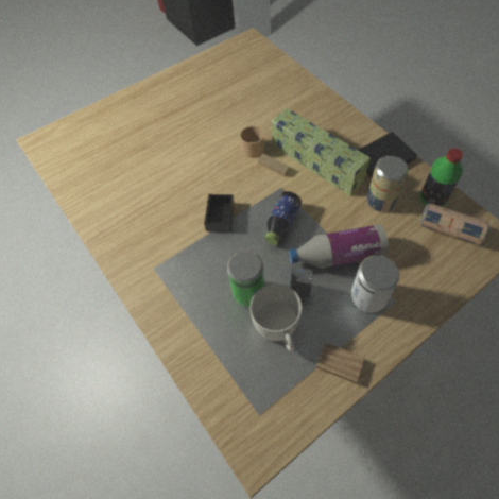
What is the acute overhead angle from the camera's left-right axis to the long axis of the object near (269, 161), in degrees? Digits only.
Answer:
36
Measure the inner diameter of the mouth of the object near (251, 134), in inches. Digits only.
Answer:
2.2
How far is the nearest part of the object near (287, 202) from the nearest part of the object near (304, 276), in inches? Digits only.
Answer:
3.3
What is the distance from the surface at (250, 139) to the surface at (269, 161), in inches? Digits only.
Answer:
3.8
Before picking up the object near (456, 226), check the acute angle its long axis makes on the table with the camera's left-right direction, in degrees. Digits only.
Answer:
25
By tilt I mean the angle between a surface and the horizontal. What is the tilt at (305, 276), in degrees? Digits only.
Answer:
1
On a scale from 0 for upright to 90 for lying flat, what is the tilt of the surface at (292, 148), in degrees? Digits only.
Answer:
0
